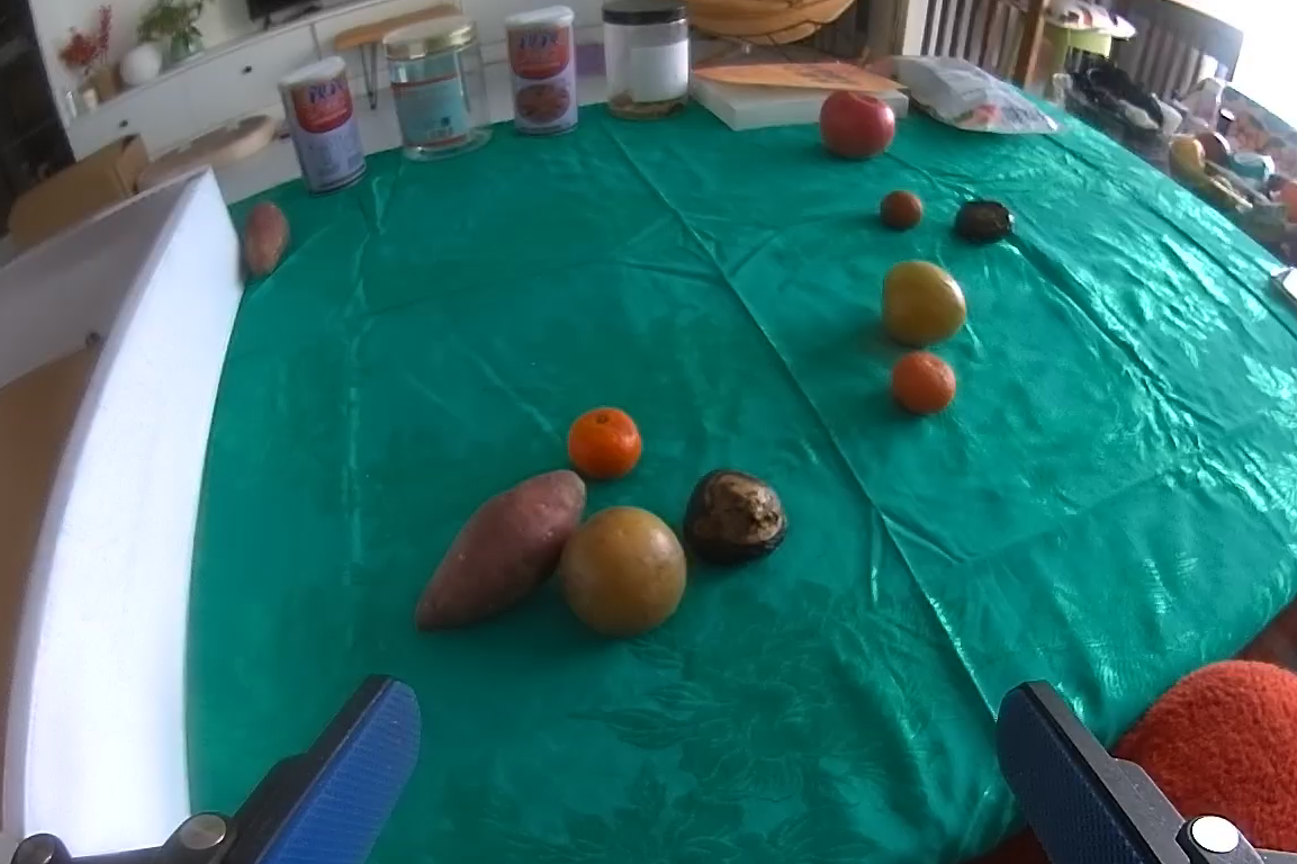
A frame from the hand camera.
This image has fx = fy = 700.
[request] Determine whether the yellow-brown round fruit at (622, 570) is narrower than 7 centimeters.
A. No B. Yes
[reply] B. Yes
[request] Check whether the sweet potato at (510, 545) measures more than 2 centimeters from side to side.
A. Yes B. No
[reply] A. Yes
[request] I'd like to know which is nearer the camera: the yellow-brown round fruit at (622, 570) or the can at (316, 98).
A. the can B. the yellow-brown round fruit
[reply] B. the yellow-brown round fruit
[request] I need the actual distance from the sweet potato at (510, 545) to the can at (316, 98), not the on-screen one.
A. 399.5 centimeters B. 98.9 centimeters C. 198.7 centimeters D. 49.2 centimeters
[reply] D. 49.2 centimeters
